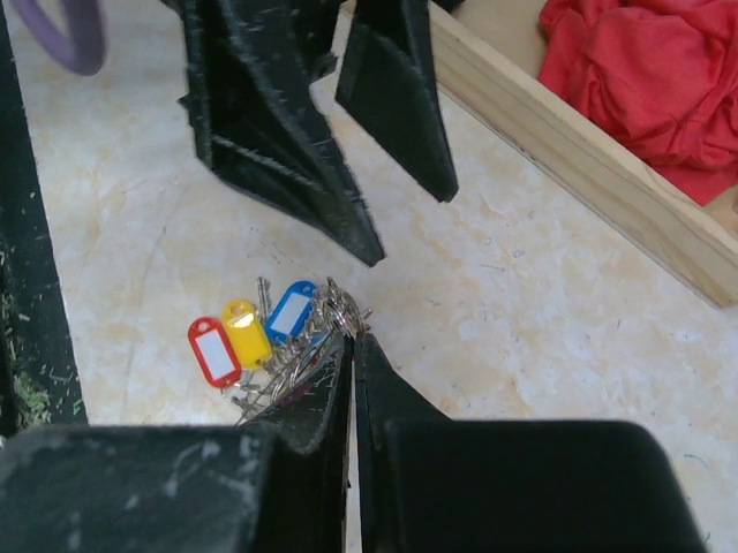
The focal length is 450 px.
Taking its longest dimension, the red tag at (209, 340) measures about 4.8 cm.
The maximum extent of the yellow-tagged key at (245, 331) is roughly 4.7 cm.
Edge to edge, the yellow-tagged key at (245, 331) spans 2.1 cm.
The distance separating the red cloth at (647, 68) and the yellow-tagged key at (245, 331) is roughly 34.4 cm.
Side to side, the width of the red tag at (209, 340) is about 2.2 cm.
